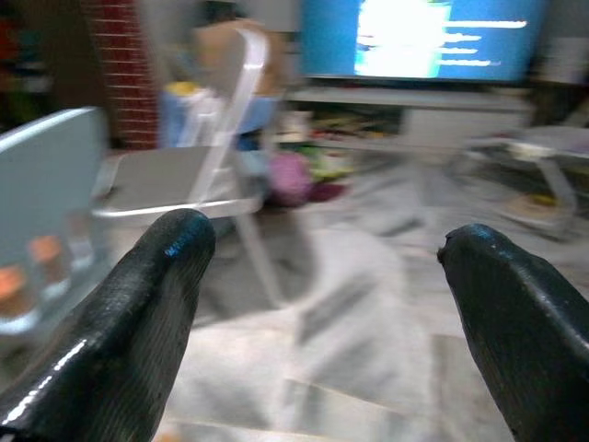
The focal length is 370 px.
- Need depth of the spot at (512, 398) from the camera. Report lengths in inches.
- 2.9 in
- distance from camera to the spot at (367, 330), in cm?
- 102.4 cm
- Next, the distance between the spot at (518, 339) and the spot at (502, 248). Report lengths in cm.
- 1.9 cm
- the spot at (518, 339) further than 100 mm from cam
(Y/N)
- N
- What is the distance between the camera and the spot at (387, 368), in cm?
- 92.6 cm
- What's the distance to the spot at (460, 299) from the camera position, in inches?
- 3.7 in
